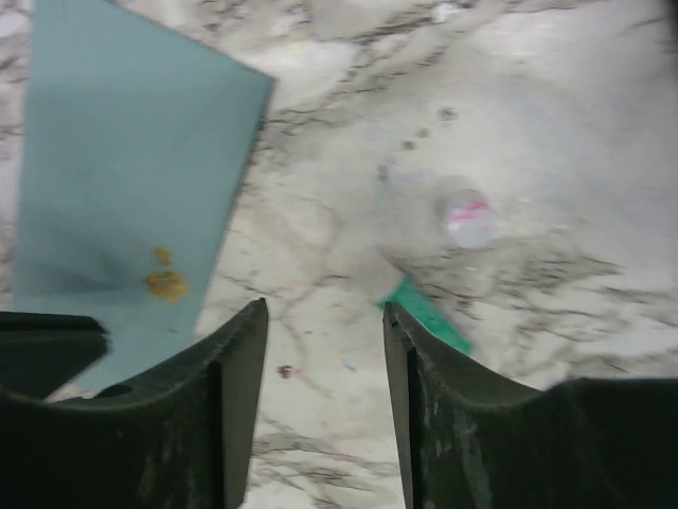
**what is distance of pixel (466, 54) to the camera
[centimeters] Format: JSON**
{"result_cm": 16.1}

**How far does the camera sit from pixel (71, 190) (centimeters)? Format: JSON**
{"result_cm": 21.1}

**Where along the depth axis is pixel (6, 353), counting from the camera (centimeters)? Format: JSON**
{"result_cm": 15.5}

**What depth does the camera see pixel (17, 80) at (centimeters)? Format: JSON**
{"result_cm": 19.5}

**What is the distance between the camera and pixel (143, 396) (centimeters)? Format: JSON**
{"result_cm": 7.0}

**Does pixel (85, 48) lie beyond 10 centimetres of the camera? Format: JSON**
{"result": true}

